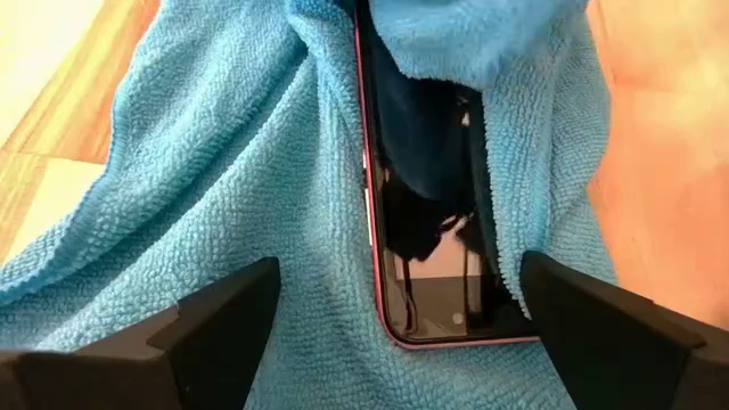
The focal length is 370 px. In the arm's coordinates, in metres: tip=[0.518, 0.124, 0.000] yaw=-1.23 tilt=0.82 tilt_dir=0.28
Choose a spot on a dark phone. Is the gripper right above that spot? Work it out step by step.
Dark phone: pixel (427, 228)
Spot straight below the gripper: (401, 272)
Offset right in the image ≈ 0.008 m
Offset up in the image ≈ 0.013 m
Image right, in the arm's axes = (cos(yaw), sin(yaw)) = (cos(-1.23), sin(-1.23)) = (0.334, -0.942)
Image up, in the arm's axes = (-sin(yaw), cos(yaw)) = (0.942, 0.334)
Move = offset right · image right + offset up · image up = 0.008 · (0.334, -0.942) + 0.013 · (0.942, 0.334) = (0.015, -0.003) m
New position = tip + move = (0.518, 0.124) + (0.015, -0.003) = (0.533, 0.121) m
Distance to move = √(0.015² + (-0.003)²) = 0.015 m
Lined up (within 0.02 m)? 0.015 < 0.02, so yes
